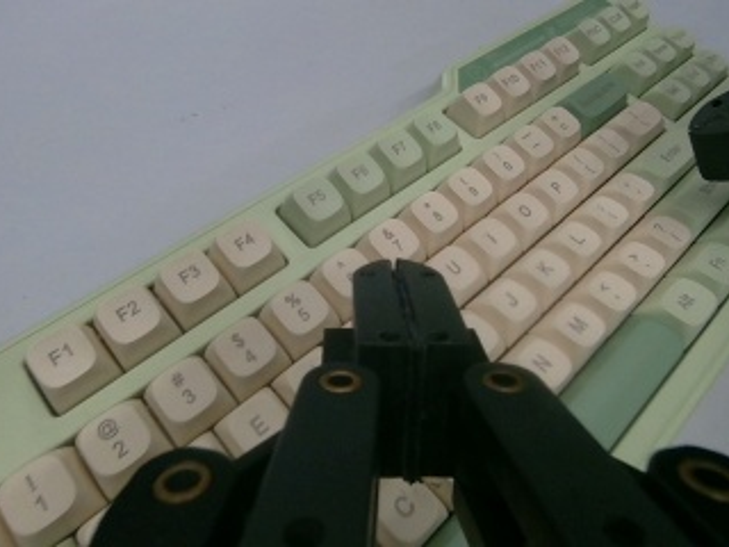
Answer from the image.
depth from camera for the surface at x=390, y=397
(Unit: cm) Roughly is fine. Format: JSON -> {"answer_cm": 8}
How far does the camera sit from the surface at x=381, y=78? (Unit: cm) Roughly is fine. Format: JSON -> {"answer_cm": 27}
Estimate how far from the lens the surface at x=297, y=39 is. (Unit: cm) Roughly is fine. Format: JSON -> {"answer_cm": 28}
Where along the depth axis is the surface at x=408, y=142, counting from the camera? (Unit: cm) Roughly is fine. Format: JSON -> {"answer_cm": 18}
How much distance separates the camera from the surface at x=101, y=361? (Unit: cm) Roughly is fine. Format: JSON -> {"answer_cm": 13}
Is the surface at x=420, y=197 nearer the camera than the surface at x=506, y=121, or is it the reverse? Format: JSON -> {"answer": "surface at x=420, y=197"}
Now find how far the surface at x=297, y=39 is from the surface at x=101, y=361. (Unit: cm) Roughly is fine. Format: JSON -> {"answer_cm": 22}
